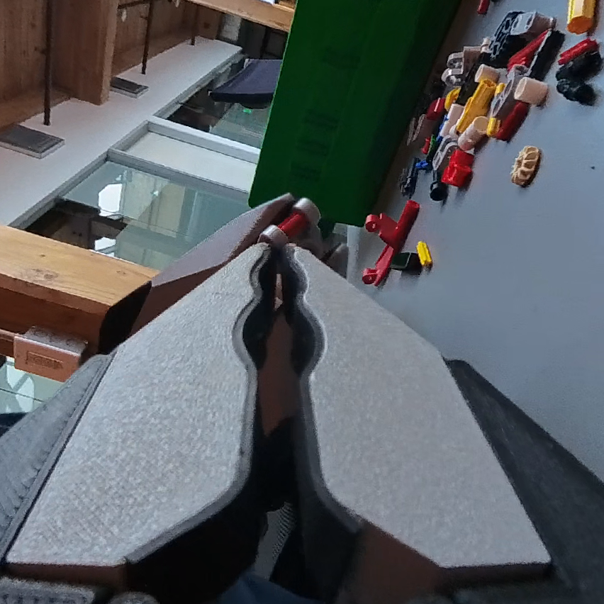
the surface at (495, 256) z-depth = 20 cm
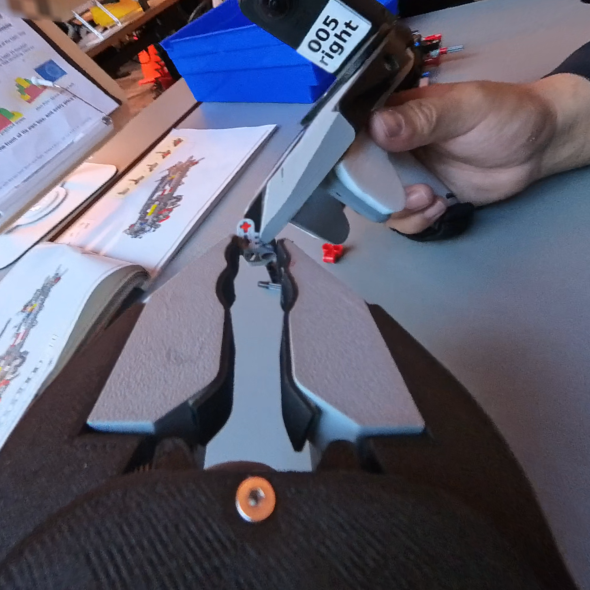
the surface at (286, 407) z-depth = 8 cm
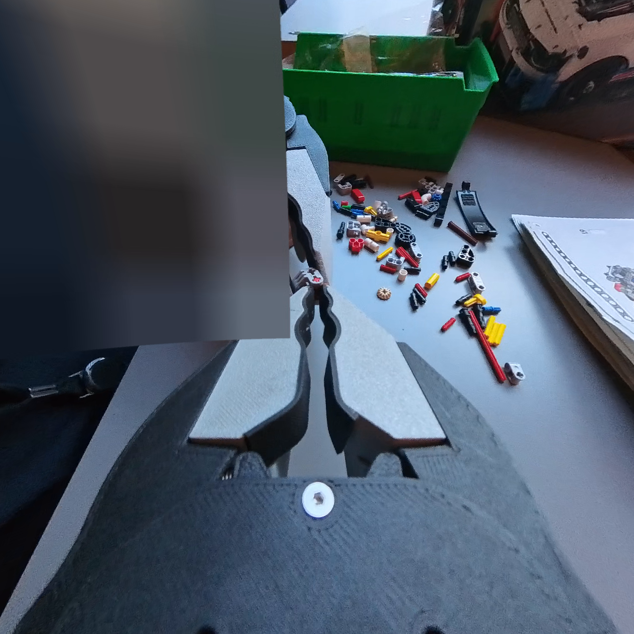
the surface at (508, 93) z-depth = 45 cm
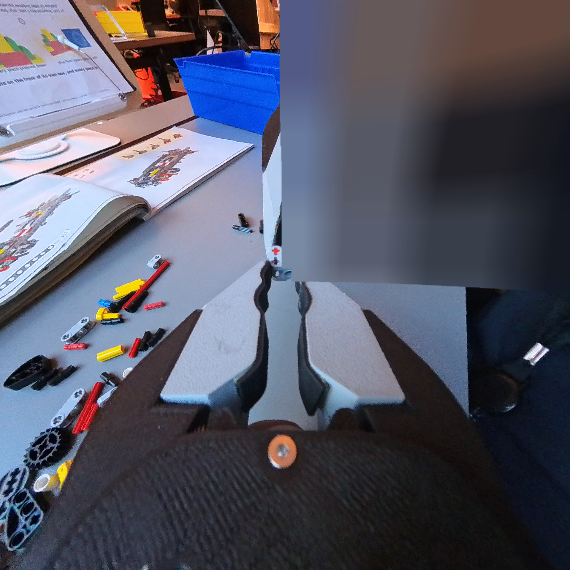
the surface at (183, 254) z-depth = 26 cm
